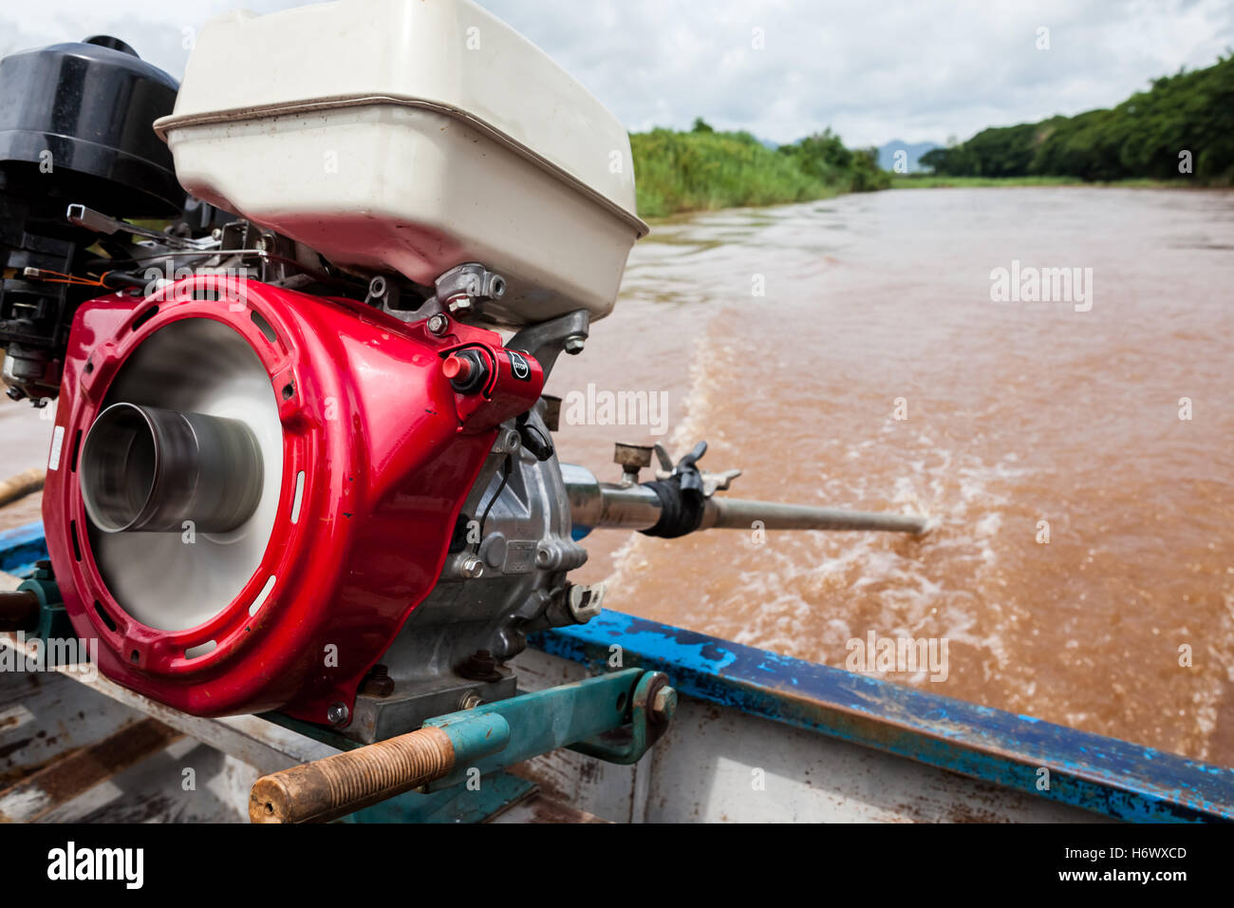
Check if the metal pivot mount at 476,747 is closer to camera than the surface at 790,710. Return a boolean.
True
which one is more distant the surface at 315,530 or the surface at 546,490
The surface at 546,490.
In three-dimensional space, how far apart are the metal pivot mount at 476,747 and the red engine housing at 344,501? In cm, please.
18.3 centimeters.
In this image, which is closer: the red engine housing at 344,501 or the surface at 36,168?
The red engine housing at 344,501.
what is distance between the surface at 546,490 and the surface at 790,710
In cm, please.
33.9 centimeters.
how far between the surface at 36,168 and the surface at 315,530
In cm, please.
48.3 centimeters.
